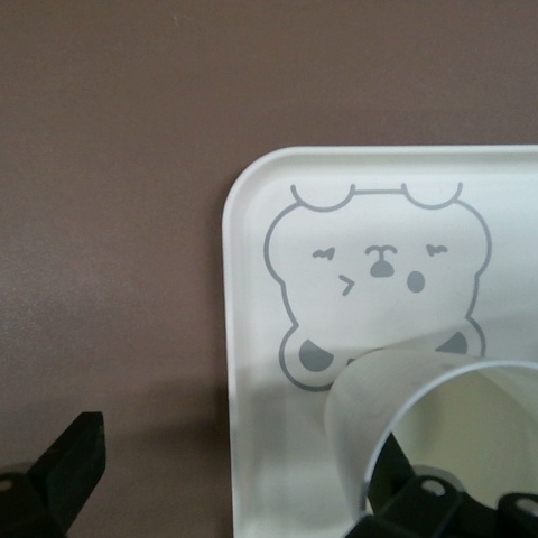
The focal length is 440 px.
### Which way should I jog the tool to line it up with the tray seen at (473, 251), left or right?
The answer is right.

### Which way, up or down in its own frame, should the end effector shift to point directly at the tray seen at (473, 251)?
It's up.

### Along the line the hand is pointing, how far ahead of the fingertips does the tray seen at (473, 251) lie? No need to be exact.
Roughly 4 centimeters ahead of the tips.

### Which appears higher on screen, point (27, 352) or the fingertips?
Point (27, 352) is higher in the picture.

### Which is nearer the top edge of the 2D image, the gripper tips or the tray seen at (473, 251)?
The tray seen at (473, 251) is nearer the top of the 2D image than the gripper tips.

